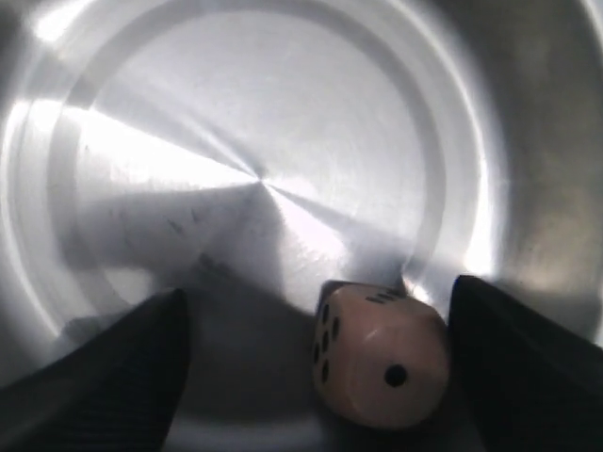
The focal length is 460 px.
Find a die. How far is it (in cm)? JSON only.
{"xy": [380, 350], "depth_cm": 10.0}
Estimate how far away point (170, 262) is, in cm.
13.6
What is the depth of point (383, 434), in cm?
13.2
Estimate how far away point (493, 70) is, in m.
0.138
